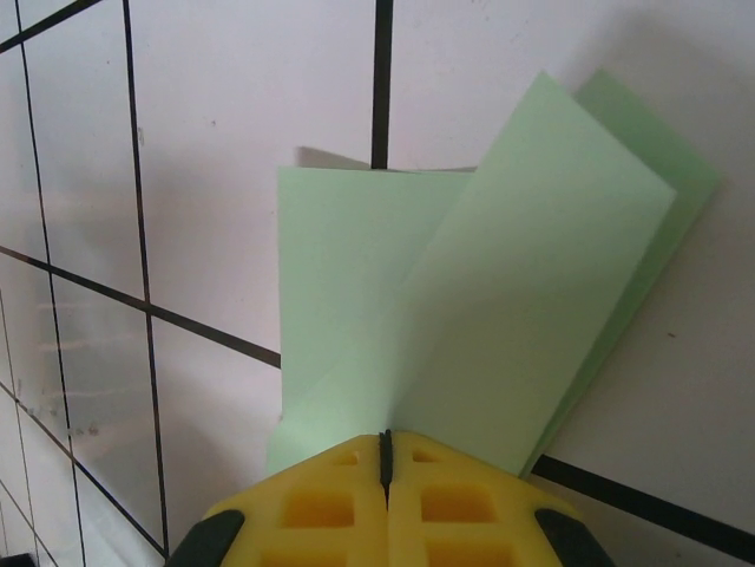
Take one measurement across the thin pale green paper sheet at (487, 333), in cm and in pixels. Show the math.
Physical size: about 3.2 cm
Opposite edges: (410, 274), (564, 393)
Size in pixels = sqrt((564 - 410)^2 + (393 - 274)^2) = 195 px
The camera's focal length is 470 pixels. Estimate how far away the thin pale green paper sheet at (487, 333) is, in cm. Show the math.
Depth = focal length * physical size / size in pixels = 470 * 3.2 / 195 = 7.7 cm
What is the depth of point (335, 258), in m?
0.10
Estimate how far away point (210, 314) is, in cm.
13.3
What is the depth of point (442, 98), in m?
0.08
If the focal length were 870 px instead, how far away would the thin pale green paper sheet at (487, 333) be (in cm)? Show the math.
Depth = focal length * physical size / size in pixels = 870 * 3.2 / 195 = 14.3 cm
